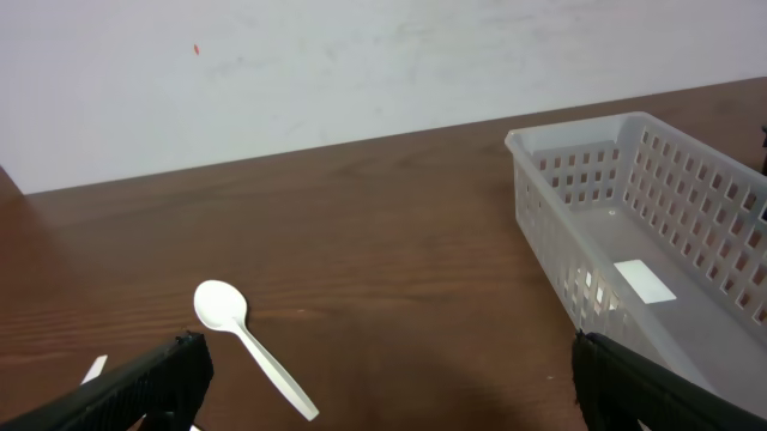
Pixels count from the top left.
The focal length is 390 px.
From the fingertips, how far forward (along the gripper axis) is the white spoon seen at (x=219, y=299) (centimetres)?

approximately 19.7 centimetres

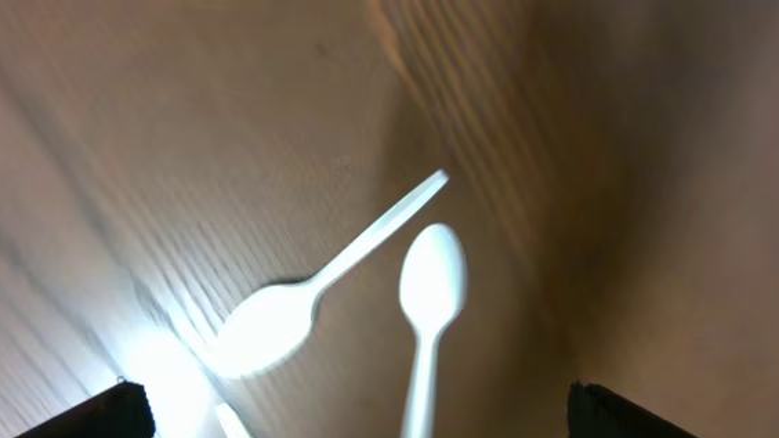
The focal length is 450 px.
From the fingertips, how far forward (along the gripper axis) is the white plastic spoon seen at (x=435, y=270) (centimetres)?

approximately 16.3 centimetres

